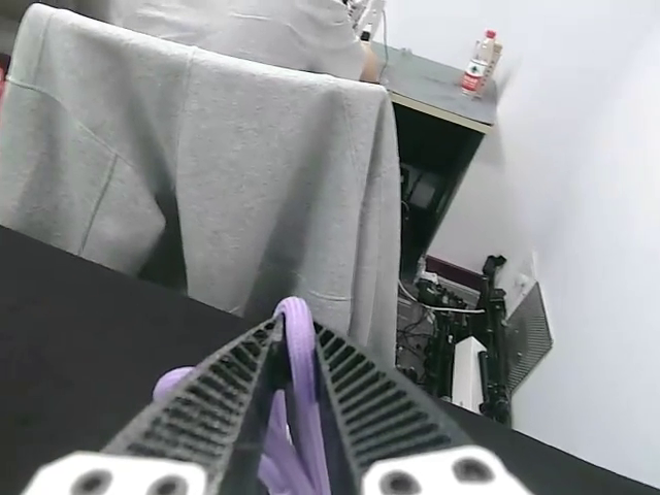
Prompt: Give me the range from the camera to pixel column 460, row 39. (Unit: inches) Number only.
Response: 69.6

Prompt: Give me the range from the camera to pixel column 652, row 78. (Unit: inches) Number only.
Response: 44.5

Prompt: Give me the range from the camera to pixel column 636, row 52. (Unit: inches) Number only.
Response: 49.2

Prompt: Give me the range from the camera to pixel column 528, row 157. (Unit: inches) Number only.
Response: 65.2

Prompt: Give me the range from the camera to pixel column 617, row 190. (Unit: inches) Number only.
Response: 44.5

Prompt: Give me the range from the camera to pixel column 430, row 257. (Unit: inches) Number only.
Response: 79.1

